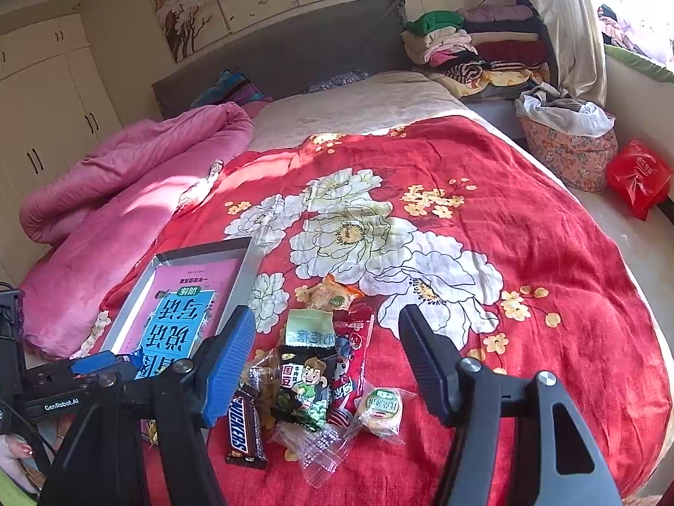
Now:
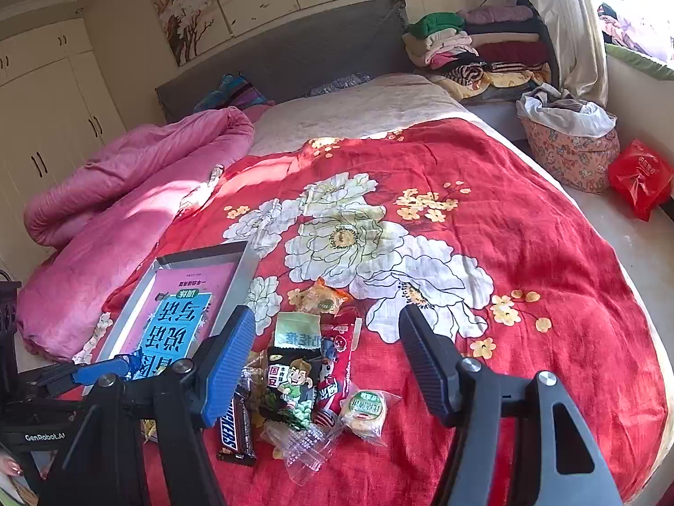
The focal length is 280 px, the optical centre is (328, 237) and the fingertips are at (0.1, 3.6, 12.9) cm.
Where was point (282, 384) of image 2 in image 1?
[297, 384]
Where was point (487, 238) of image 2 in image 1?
[495, 234]
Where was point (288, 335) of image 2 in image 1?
[299, 333]
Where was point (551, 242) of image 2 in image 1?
[558, 238]
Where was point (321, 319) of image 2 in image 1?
[334, 316]
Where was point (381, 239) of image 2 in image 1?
[389, 235]
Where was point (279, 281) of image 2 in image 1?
[285, 277]
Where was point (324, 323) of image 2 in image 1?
[338, 320]
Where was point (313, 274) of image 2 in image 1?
[320, 270]
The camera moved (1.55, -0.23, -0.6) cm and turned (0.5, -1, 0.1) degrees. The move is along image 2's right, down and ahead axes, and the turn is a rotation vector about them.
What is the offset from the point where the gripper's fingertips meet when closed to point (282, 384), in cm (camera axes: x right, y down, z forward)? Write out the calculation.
Match in image 1: (297, 384)
Lens distortion: too large to triangulate
Depth by eye ≈ 19.2 cm
Right of the camera ≈ -3.5 cm
Down from the camera ≈ 11.3 cm
Offset = (right, down, depth) - fingertips = (-3.5, 11.3, 19.2) - (0.1, 3.6, 12.9) = (-3.6, 7.7, 6.3) cm
Would closing now pinch that exact spot? no
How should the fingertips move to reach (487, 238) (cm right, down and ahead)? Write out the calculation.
Match in image 1: (495, 234)
Lens distortion: too large to triangulate
Depth by eye ≈ 28.3 cm
Right of the camera ≈ 18.2 cm
Down from the camera ≈ 0.1 cm
Offset = (right, down, depth) - fingertips = (18.2, 0.1, 28.3) - (0.1, 3.6, 12.9) = (18.1, -3.5, 15.4) cm
Would closing now pinch that exact spot? no
